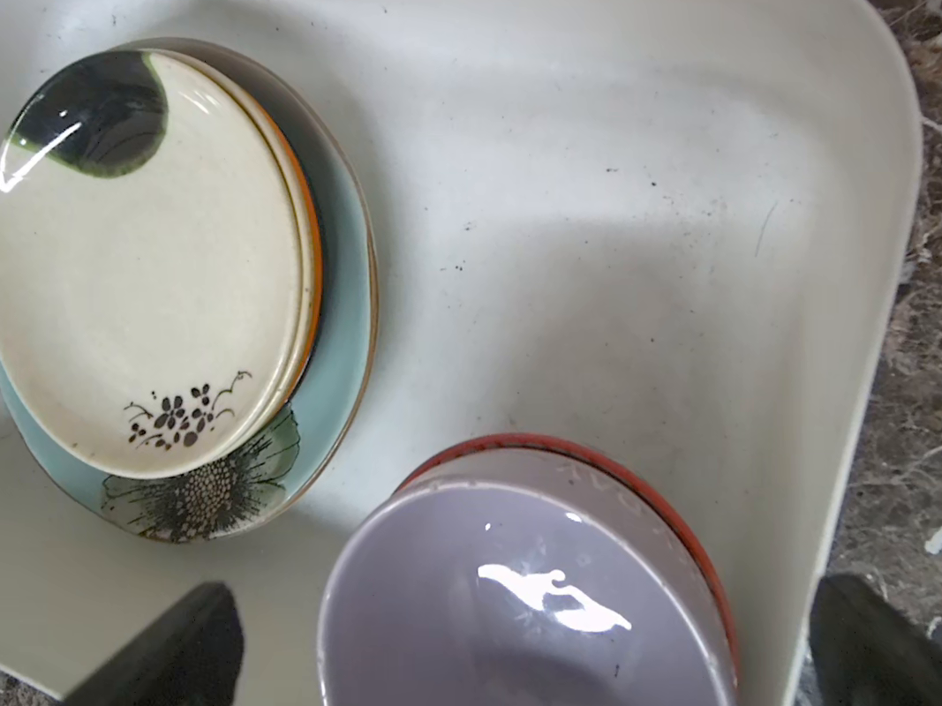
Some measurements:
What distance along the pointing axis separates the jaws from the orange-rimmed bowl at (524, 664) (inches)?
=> 1.9 inches
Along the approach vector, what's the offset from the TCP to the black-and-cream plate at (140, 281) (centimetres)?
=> 15.4 centimetres
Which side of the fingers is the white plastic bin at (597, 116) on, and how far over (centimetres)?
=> Right 2.9 centimetres
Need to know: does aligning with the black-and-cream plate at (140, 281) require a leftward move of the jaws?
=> Yes
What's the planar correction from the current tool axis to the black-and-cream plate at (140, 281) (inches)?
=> Left 6.1 inches / down 0.9 inches
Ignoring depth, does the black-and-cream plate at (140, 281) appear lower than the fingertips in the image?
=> No
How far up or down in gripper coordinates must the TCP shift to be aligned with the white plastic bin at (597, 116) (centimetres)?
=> Up 3.6 centimetres
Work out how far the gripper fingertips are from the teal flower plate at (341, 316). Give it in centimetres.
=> 15.6 centimetres
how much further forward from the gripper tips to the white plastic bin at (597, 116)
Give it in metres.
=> 0.163 metres
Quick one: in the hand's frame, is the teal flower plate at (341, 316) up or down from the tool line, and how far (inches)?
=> Down 1.2 inches
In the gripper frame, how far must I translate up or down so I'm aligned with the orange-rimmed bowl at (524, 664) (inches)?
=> Down 3.6 inches
